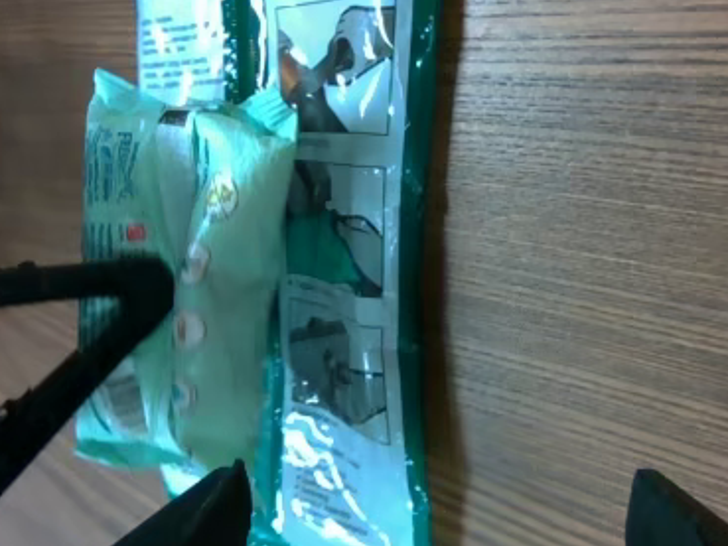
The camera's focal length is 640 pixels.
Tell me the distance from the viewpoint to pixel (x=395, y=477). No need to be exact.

Its depth is about 21 centimetres.

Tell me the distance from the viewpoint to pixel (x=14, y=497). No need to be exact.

Its depth is about 43 centimetres.

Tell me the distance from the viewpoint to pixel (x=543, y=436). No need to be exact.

Its depth is about 18 centimetres.

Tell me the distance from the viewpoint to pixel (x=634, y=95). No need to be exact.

Its depth is about 15 centimetres.

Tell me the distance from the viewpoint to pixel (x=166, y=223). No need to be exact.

Its depth is about 21 centimetres.

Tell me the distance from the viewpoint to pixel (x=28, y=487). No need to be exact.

Its depth is about 41 centimetres.

